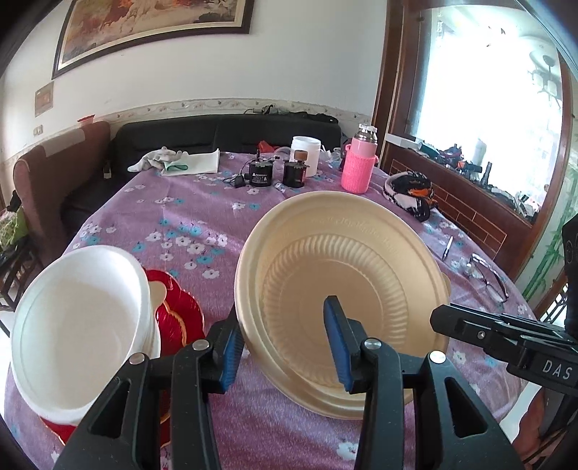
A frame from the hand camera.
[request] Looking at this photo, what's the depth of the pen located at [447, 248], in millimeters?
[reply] 397 millimeters
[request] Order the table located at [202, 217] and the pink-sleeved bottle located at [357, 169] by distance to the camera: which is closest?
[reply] The table
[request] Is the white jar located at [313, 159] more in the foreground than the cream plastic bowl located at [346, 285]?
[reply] No
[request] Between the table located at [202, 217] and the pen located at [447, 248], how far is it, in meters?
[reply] 0.511 meters
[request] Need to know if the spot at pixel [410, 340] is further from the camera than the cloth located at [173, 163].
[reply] No
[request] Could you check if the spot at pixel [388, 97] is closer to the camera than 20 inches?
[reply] No
